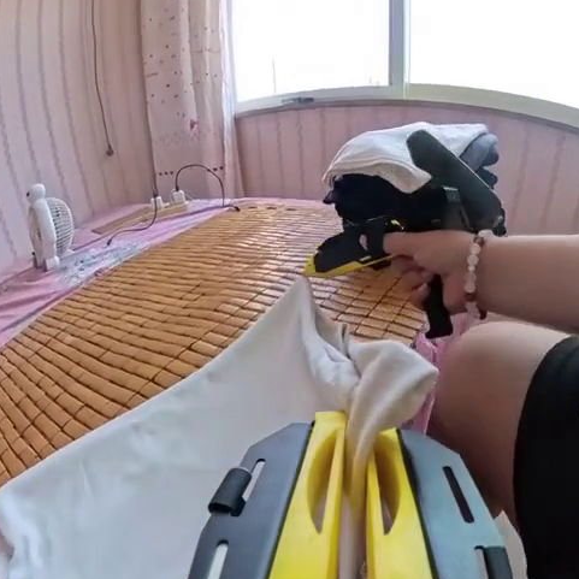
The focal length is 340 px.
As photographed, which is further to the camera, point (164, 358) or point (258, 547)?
point (164, 358)

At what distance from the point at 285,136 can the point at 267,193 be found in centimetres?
33.4

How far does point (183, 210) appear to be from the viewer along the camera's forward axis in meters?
1.388

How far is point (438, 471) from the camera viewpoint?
0.076 meters

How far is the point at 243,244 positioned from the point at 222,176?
113.0cm

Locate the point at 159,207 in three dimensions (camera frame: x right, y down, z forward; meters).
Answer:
(-0.530, -0.357, 1.394)

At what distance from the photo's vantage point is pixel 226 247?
0.874 metres

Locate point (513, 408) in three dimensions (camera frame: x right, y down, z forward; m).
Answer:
(0.187, 0.089, 0.229)

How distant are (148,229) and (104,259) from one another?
0.248 m

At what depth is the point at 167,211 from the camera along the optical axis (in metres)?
1.374

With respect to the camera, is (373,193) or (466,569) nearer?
(466,569)

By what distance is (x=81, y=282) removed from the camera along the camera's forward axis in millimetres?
894

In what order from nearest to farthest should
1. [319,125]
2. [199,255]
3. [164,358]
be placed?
1. [164,358]
2. [199,255]
3. [319,125]

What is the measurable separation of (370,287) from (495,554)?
545mm

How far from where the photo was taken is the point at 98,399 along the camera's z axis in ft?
1.382

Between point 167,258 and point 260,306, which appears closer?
point 260,306

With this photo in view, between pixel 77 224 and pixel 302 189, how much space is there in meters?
1.274

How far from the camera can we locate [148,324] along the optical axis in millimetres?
584

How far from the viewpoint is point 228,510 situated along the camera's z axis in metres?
0.071

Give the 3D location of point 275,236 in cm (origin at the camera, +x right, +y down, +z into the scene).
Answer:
(-3.8, -13.7, 89.9)

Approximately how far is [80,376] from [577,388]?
0.629 meters

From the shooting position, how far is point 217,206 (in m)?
1.337

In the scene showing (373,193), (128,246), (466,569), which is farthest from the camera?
(128,246)
